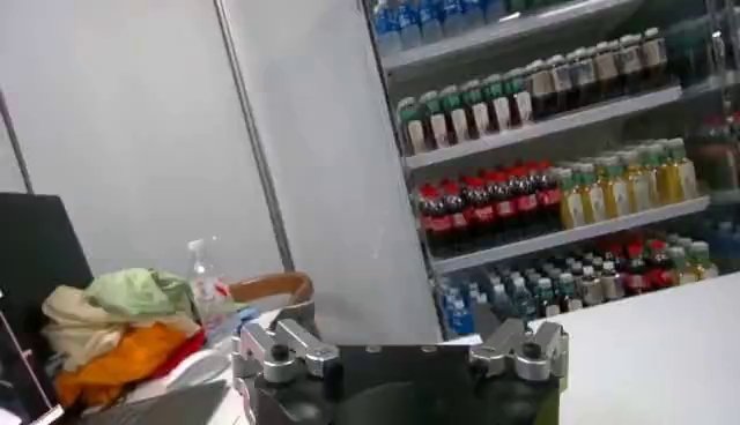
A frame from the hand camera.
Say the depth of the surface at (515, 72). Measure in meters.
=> 1.24 meters
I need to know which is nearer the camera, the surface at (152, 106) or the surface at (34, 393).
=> the surface at (34, 393)
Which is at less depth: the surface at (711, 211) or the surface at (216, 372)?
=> the surface at (216, 372)
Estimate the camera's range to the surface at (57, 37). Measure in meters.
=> 1.88 meters
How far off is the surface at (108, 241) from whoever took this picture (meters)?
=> 1.96 meters
